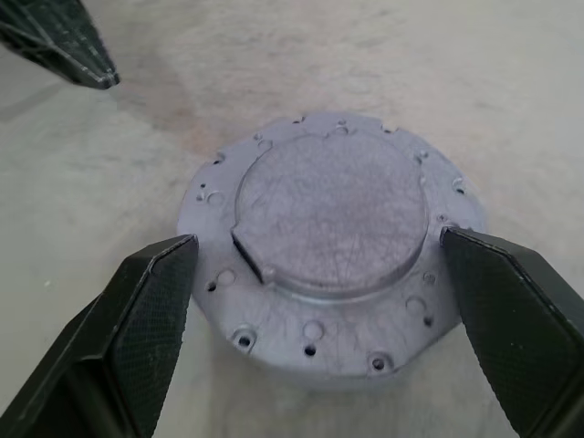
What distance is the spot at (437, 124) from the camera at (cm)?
15.6 cm.
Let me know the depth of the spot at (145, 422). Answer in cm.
6.5 cm.
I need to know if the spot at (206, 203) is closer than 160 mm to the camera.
Yes.
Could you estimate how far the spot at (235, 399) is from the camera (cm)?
10.3 cm.
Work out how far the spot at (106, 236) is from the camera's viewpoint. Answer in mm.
127 mm.
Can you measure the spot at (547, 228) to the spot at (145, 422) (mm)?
140 mm.
